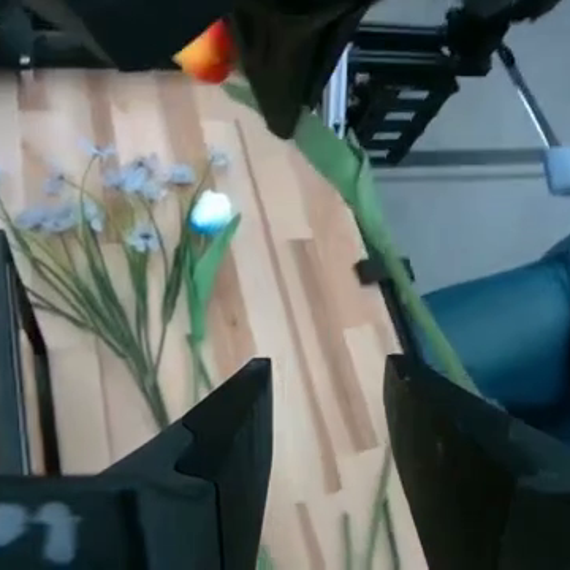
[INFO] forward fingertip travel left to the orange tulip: 139 millimeters
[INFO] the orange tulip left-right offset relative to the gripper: left: 45 millimeters
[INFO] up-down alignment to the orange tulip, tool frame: up: 74 millimeters
